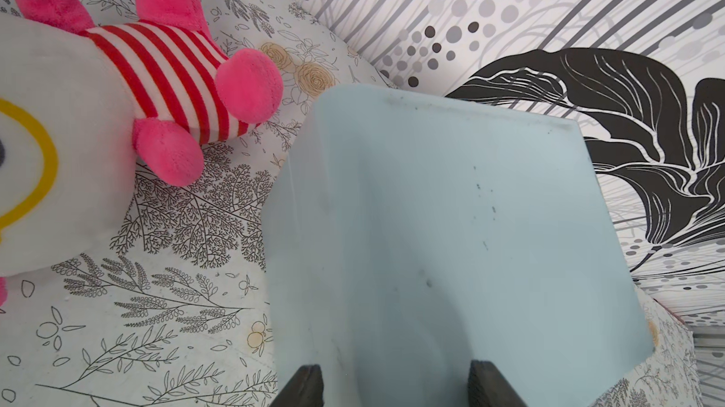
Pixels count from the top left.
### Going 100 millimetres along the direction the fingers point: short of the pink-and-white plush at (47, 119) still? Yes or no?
no

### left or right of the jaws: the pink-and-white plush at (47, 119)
left

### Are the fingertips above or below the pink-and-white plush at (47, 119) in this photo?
below

